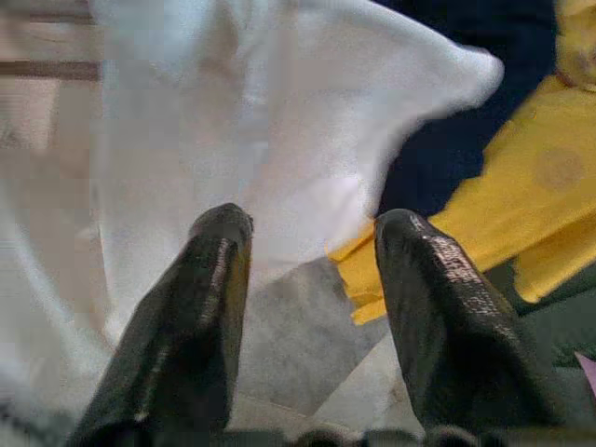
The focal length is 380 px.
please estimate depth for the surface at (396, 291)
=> Around 8.5 centimetres.
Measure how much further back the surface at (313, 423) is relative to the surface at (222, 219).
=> My estimate is 70.9 centimetres.
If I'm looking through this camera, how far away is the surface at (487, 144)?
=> Roughly 47.4 centimetres from the viewpoint.
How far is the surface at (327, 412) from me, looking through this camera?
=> 81.3 centimetres from the camera.
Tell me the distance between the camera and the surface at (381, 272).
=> Roughly 9.8 centimetres from the viewpoint.
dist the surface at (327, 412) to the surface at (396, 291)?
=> It comes to 83.2 centimetres.
